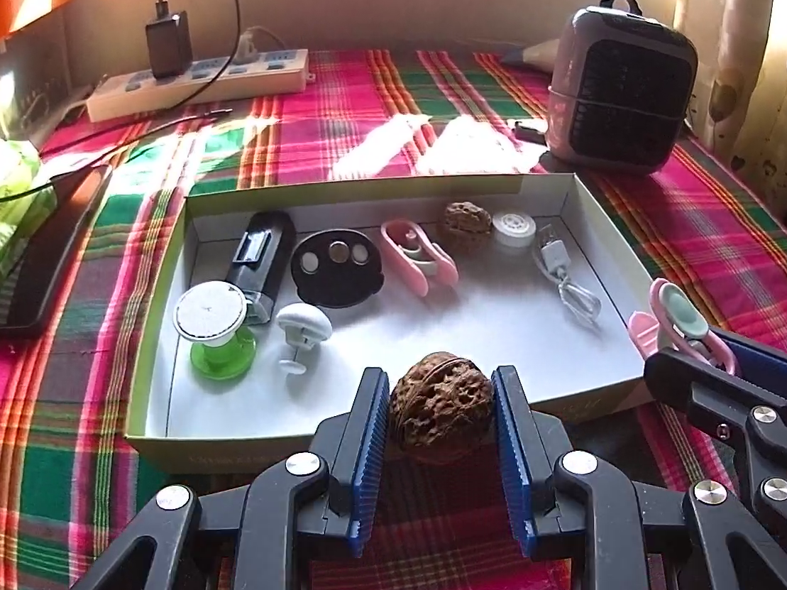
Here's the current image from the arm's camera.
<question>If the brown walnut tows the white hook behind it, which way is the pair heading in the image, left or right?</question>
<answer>Right</answer>
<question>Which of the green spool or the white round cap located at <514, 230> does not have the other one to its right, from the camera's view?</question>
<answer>The white round cap</answer>
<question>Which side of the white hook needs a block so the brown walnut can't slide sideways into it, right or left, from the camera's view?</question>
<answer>Right</answer>
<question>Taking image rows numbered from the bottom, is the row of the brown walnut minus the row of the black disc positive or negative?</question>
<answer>Negative</answer>
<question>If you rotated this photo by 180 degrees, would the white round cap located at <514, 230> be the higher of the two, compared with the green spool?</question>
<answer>No</answer>
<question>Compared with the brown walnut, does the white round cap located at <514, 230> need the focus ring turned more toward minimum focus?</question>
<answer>No</answer>
